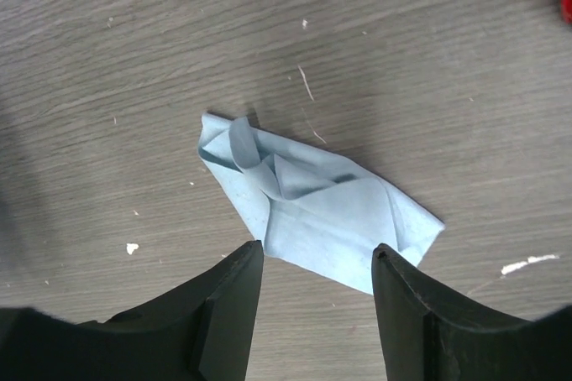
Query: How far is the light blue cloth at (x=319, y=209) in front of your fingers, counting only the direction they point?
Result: 34 mm
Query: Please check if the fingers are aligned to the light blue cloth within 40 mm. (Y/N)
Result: Y
